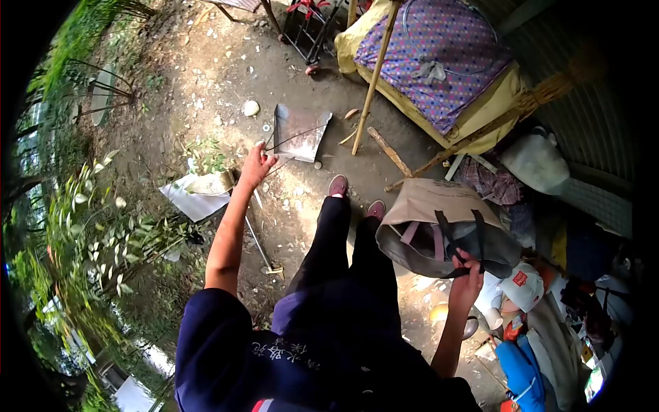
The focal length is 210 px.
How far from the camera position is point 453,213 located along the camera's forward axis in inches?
18.48

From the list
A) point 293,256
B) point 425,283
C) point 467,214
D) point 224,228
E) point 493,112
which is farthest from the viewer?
point 425,283

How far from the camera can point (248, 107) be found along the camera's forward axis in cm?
102.1

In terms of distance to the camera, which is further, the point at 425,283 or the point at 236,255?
the point at 425,283

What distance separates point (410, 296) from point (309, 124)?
5.033 ft

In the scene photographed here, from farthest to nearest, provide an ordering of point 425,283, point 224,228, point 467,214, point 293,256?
point 425,283, point 293,256, point 467,214, point 224,228

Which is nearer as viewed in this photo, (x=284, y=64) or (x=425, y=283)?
(x=284, y=64)

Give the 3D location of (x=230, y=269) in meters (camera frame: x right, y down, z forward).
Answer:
(-0.177, 0.103, 0.351)

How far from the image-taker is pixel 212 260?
1.122 feet

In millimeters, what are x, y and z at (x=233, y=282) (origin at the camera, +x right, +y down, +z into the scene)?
(-173, 128, 350)

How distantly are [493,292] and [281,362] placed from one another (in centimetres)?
225.6

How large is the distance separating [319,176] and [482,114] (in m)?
0.894

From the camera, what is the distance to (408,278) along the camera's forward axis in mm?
1537

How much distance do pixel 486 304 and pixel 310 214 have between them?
1.989 metres

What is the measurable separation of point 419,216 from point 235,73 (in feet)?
4.140

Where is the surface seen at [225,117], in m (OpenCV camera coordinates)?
(-0.606, -0.573, 1.068)

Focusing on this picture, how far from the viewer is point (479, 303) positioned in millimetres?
1614

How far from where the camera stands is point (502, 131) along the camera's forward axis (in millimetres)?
555

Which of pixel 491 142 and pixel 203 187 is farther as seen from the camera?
pixel 203 187

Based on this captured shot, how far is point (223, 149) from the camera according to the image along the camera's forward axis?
1.140 meters

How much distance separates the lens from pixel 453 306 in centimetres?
36.0

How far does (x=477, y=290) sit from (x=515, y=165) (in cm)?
92.5

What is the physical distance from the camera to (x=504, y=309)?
1370 millimetres
